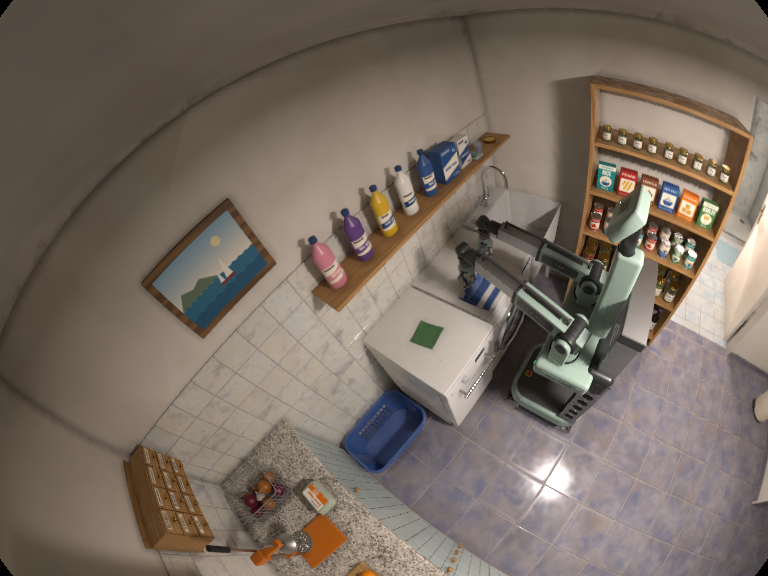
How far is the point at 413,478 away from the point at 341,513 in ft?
3.062

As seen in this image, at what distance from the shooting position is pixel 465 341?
139.8 cm

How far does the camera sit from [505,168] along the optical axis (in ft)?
6.503

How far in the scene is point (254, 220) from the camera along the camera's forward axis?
36.91 inches

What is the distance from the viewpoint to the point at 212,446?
1079mm

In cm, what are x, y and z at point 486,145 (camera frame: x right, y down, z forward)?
(68.6, -95.4, 164.8)

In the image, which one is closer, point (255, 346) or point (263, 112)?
point (263, 112)

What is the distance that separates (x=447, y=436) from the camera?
72.85 inches

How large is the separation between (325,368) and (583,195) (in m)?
2.102

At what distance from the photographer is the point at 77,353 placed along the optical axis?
0.541 metres

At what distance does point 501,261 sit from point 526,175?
2.752ft

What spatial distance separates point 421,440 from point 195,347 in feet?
5.490

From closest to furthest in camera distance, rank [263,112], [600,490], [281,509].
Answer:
[263,112], [281,509], [600,490]

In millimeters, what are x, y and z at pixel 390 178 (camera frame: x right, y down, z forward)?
(32, -545, 1338)

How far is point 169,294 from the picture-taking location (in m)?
0.766

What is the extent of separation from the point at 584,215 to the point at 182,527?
253.7cm

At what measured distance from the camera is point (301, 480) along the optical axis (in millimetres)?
1110

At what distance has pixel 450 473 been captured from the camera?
1661mm

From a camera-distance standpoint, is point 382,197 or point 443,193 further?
point 443,193

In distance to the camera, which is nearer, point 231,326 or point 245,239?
point 245,239

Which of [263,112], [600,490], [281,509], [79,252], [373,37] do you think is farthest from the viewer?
[600,490]

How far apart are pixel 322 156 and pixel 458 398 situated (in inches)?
54.29

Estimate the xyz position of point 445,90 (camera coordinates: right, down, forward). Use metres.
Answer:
(0.362, -1.164, 1.361)
